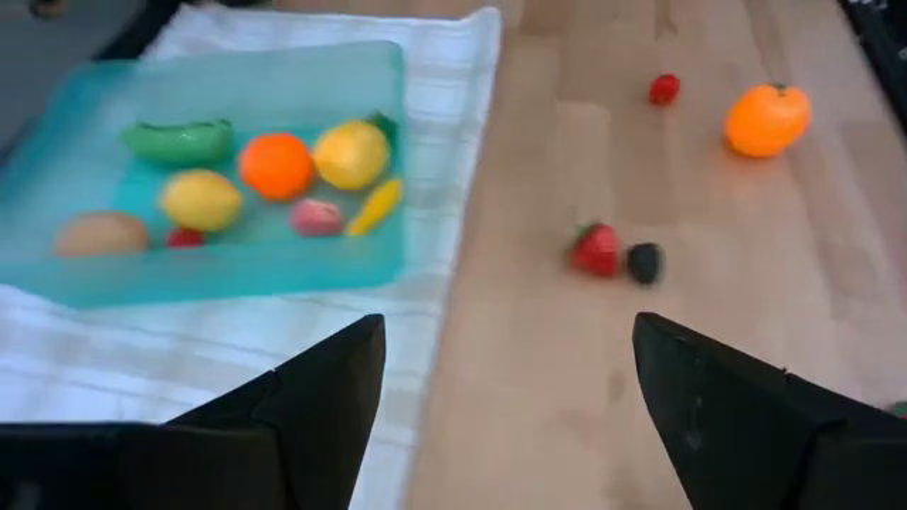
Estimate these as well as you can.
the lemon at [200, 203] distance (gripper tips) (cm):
27.7
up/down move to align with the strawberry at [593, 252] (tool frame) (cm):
down 4.2
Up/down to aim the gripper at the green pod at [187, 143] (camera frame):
up
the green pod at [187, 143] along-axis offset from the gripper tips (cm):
26.5
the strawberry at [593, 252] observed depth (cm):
29.7
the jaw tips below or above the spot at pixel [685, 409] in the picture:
above
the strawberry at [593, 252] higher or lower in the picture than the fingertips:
higher
